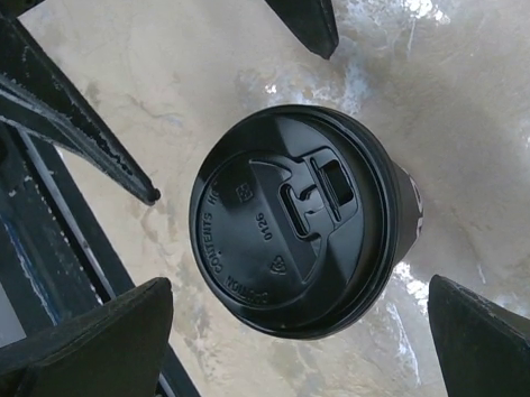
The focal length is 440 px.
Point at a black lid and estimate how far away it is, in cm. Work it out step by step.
Location: (292, 206)
Edge pixels: (288, 337), (298, 107)
Apparent size = √((298 - 288)² + (337 - 107)²) = 230 px
Real size ≈ 8.4 cm
Distance = focal length · real size / apparent size = 440 · 8.4 / 230 = 16.1 cm
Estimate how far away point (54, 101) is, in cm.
11.6
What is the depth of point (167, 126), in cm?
33.9
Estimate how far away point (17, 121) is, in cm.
14.4
